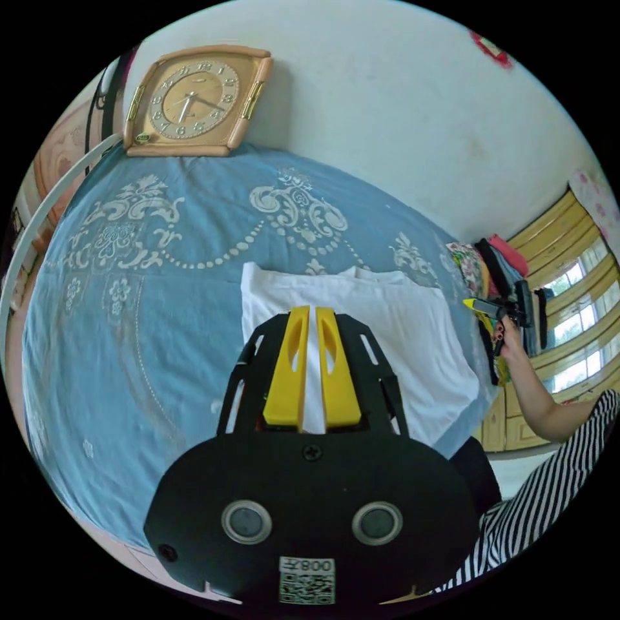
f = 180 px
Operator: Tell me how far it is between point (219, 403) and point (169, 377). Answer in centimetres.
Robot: 8.3 cm
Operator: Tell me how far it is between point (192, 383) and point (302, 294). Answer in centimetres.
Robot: 23.9 cm
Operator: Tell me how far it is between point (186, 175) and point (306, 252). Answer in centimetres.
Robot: 40.9 cm
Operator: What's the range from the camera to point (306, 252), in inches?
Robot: 15.4 in
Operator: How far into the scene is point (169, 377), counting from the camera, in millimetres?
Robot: 202 mm
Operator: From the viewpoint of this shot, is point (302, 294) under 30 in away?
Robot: yep
